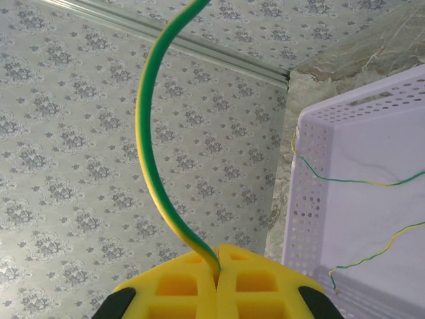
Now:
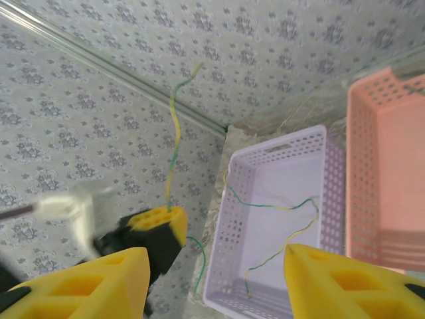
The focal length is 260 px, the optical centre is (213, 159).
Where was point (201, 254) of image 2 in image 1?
[271, 230]
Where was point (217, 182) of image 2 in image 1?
[283, 145]
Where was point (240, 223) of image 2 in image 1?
[318, 200]
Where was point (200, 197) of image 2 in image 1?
[264, 162]
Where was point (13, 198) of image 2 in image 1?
[69, 190]
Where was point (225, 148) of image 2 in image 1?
[289, 101]
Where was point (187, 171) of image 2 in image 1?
[245, 135]
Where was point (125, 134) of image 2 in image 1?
[169, 103]
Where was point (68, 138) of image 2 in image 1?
[108, 119]
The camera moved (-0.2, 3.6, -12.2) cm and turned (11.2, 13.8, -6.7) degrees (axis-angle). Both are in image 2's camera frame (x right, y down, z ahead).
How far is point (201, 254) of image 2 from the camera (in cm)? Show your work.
Match in image 1: (271, 230)
Lens distortion: small
Without the rotation = (271, 230) rotated by (-11.2, -13.8, 6.7) degrees = (197, 289)
Shift in y = 289 - 254 = 35 px
Pixels from centre = 289 - 159 = 130 px
Depth = (focal length * move down - pixels from centre * move ahead) / shift = (260 * 3.6 - 130 * (-12.2)) / 35 = (936 - (-1586)) / 35 = 2522 / 35 = 72.1 cm
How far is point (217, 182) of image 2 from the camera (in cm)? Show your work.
Match in image 1: (283, 145)
Lens distortion: small
Without the rotation = (283, 145) rotated by (-11.2, -13.8, 6.7) degrees = (217, 200)
Shift in y = 200 - 182 = 18 px
Pixels from centre = 200 - 159 = 41 px
Depth = (focal length * move down - pixels from centre * move ahead) / shift = (260 * 3.6 - 41 * (-12.2)) / 18 = (936 - (-500.2)) / 18 = 1436.2 / 18 = 79.8 cm
